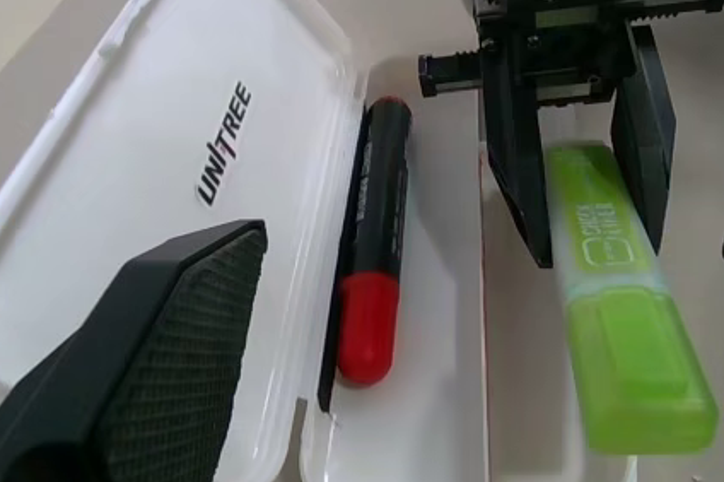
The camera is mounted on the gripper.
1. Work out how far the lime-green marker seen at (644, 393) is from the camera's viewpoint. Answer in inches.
about 5.2 in
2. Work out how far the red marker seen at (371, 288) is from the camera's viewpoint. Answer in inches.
about 8.5 in
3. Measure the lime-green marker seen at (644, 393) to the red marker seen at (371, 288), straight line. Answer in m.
about 0.104 m
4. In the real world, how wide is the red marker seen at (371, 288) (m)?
about 0.016 m
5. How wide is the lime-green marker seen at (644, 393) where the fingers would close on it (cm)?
about 2.4 cm
